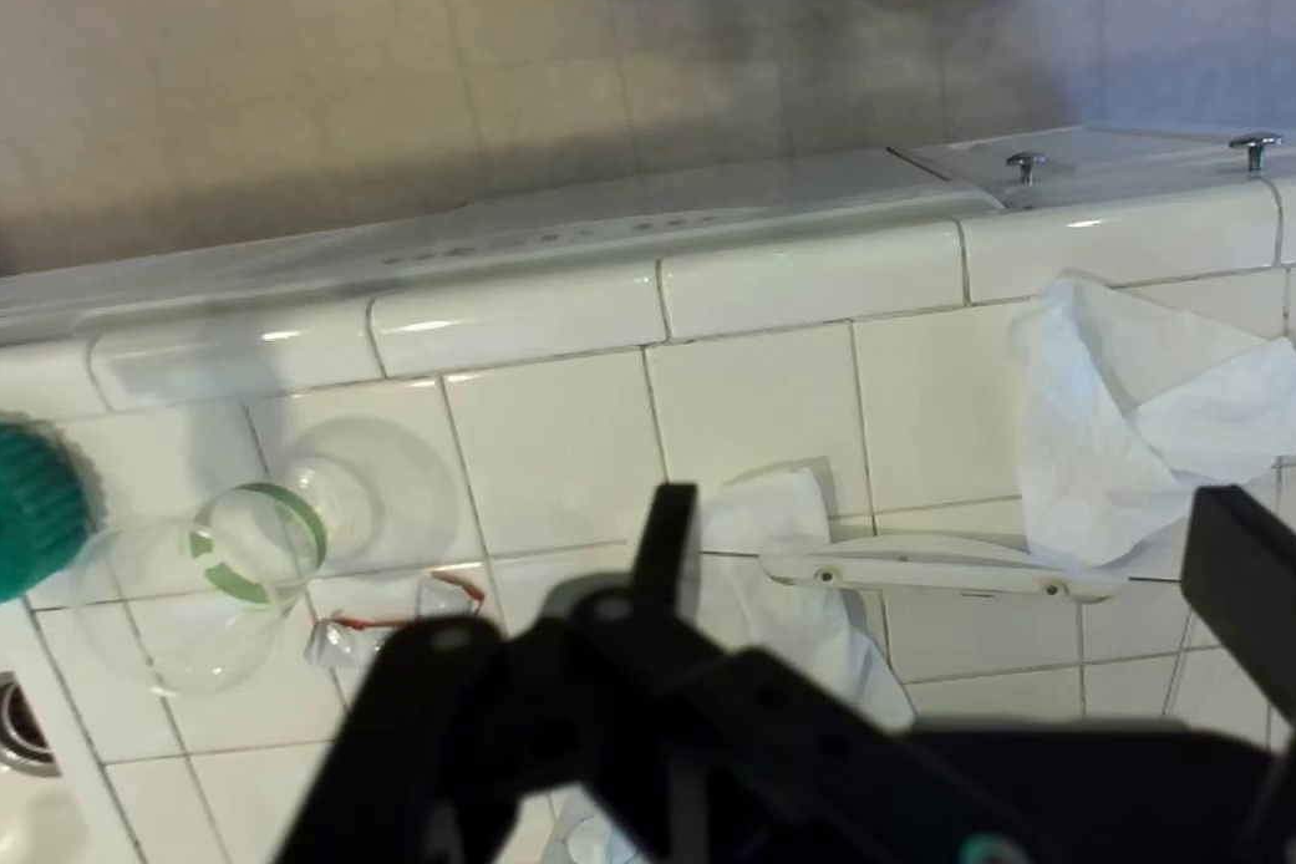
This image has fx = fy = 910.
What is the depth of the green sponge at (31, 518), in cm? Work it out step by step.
Physical size: about 8.5 cm
Edges: (31, 431), (31, 586)
Size in pixels = 586 - 431 = 155 px
Depth = focal length * physical size / size in pixels = 910 * 8.5 / 155 = 49.9 cm
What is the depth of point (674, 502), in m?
0.149
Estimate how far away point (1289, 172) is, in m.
0.473
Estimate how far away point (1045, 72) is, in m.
1.321
